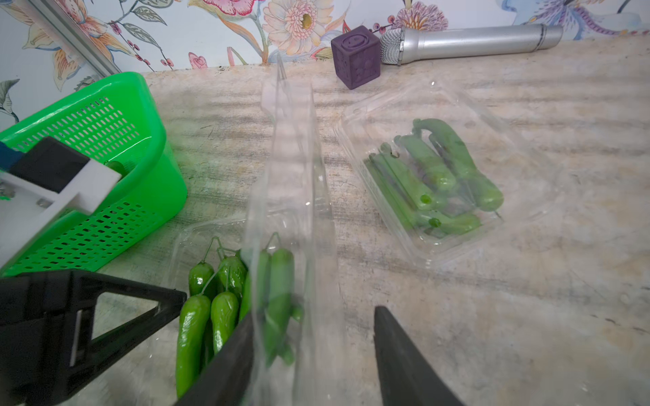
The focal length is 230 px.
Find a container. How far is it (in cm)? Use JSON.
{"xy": [377, 119], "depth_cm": 33.3}
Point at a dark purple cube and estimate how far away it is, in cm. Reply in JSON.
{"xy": [355, 47], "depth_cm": 34.1}
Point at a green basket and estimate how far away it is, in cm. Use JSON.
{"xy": [105, 120], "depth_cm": 38.2}
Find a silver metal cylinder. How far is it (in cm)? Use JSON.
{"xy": [529, 37], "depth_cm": 31.8}
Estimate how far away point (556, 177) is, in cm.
23.5
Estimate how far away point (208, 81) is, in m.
0.500
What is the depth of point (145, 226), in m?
0.291
